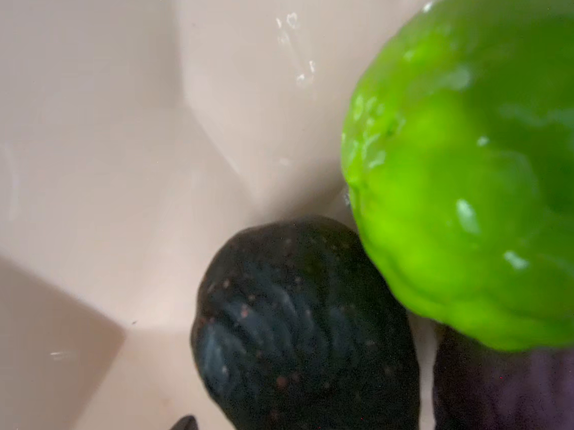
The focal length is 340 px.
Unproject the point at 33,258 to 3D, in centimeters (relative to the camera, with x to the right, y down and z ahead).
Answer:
(-6.4, 1.1, 9.3)

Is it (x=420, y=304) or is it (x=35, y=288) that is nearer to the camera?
(x=420, y=304)

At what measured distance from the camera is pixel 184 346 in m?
0.115

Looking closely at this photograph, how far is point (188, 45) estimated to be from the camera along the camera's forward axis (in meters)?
0.093

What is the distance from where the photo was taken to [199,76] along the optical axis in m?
0.098

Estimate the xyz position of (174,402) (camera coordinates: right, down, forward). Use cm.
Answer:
(-3.6, 5.7, 11.0)

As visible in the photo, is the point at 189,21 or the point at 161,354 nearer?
the point at 189,21

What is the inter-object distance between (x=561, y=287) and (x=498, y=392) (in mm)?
35

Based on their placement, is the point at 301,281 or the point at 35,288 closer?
the point at 301,281

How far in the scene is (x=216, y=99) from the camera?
0.102 meters

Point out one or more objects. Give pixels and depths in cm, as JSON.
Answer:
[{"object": "bowl", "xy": [61, 155], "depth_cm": 9.0}, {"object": "avocado", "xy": [308, 382], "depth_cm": 7.1}]

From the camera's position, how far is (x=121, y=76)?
0.090 m

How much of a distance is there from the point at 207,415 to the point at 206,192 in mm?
69

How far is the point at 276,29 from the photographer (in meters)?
0.093

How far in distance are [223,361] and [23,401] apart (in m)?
0.058

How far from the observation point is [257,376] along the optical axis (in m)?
0.073

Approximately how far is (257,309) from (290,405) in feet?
0.069

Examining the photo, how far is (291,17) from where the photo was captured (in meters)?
0.092
